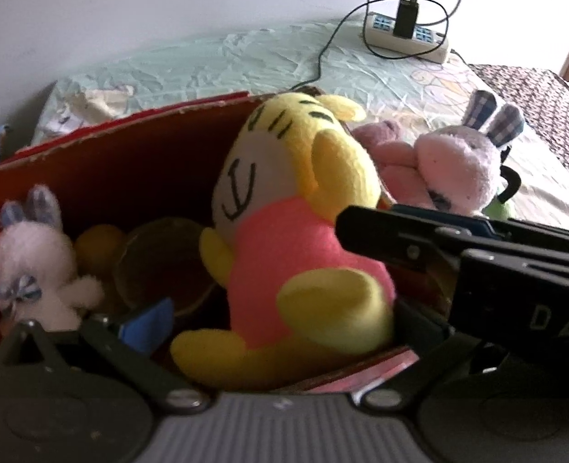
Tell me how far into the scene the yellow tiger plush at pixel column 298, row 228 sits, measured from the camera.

156 mm

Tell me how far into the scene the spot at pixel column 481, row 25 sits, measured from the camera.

684 mm

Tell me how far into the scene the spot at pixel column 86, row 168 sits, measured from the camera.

224 mm

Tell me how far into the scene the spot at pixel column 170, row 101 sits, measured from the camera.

430 mm

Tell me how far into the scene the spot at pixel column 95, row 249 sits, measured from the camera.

232 mm

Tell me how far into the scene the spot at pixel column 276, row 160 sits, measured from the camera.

173 mm

